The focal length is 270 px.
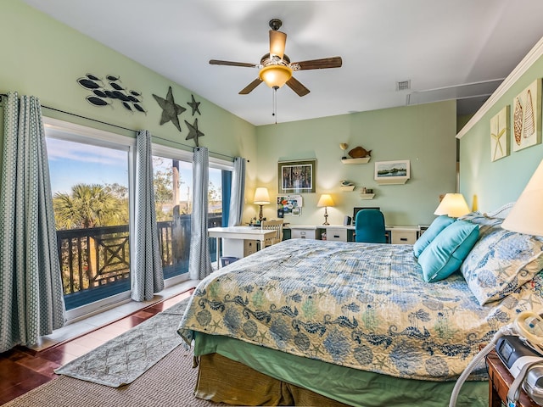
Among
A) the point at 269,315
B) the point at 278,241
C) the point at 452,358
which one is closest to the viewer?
the point at 452,358

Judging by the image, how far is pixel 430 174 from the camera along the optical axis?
4371 mm

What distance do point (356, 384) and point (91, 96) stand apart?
3.28 meters

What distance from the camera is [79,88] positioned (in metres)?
2.60

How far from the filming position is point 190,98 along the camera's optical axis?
391 centimetres

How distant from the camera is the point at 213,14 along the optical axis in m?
2.33

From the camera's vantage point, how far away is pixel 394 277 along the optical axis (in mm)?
1677

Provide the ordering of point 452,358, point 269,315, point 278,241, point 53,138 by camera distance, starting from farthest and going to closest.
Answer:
1. point 278,241
2. point 53,138
3. point 269,315
4. point 452,358

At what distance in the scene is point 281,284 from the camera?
1570mm

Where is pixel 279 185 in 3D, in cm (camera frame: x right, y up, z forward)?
(16, 37, 546)

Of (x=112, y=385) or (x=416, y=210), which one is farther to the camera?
(x=416, y=210)

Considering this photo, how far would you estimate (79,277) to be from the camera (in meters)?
2.86

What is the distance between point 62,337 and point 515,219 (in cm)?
323

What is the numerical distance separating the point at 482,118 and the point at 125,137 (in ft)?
12.9

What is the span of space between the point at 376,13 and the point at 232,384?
3.01 meters

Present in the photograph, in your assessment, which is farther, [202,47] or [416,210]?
[416,210]

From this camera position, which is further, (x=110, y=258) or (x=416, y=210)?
(x=416, y=210)

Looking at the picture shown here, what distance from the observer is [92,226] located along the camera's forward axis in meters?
2.95

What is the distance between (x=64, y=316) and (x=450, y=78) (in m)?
5.06

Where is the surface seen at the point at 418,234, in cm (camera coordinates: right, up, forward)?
(227, -48, 413)

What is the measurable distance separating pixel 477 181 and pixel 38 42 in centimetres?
456

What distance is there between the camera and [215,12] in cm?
230

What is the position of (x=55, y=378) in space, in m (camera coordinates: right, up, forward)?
(-1.44, -1.17, 1.79)
